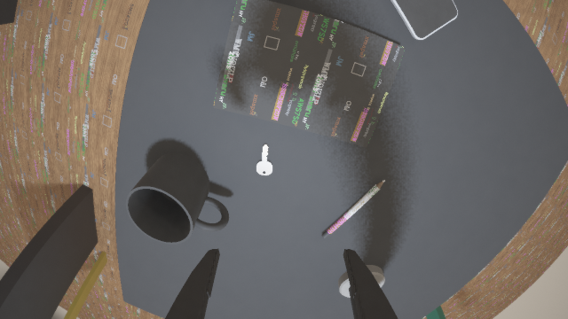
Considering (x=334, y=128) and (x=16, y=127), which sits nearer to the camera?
(x=334, y=128)

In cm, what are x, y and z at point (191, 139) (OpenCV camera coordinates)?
(-11.5, -2.5, 29.1)

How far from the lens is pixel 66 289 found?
938mm

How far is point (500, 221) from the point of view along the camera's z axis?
37.1 centimetres

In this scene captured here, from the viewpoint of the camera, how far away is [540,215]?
1.289m

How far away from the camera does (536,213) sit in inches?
50.05

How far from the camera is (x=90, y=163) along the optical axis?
3.472 ft

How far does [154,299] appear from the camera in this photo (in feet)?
1.617

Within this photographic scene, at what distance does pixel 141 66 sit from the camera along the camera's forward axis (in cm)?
24.6

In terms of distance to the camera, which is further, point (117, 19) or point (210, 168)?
point (117, 19)

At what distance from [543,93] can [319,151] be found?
0.414 m

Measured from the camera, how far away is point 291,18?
21.3 centimetres

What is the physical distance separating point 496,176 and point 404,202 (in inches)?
7.59

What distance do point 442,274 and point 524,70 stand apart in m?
0.448

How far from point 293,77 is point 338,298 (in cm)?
44.8

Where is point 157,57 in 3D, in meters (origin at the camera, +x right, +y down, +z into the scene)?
(-0.145, -0.118, 0.242)

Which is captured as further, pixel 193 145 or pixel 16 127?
pixel 16 127

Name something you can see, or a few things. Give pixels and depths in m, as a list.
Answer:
- key [264, 163]: 0.302 m
- mug [165, 211]: 0.312 m
- pen [352, 209]: 0.332 m
